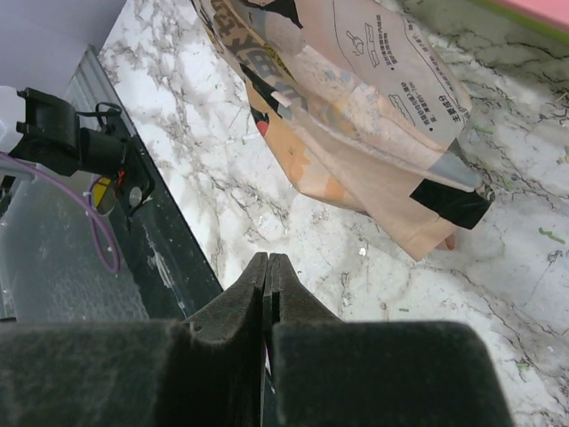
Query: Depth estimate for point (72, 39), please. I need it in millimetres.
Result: Looks like 647 mm.
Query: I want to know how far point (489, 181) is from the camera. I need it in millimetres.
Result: The camera is 250 mm from point (489, 181).
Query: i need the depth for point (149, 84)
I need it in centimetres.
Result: It's 52.7 cm away.
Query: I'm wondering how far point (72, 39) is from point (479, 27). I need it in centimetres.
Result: 69.3 cm or so.
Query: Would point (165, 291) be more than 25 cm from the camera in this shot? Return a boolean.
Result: true
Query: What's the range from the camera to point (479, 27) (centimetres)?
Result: 26.6 cm.
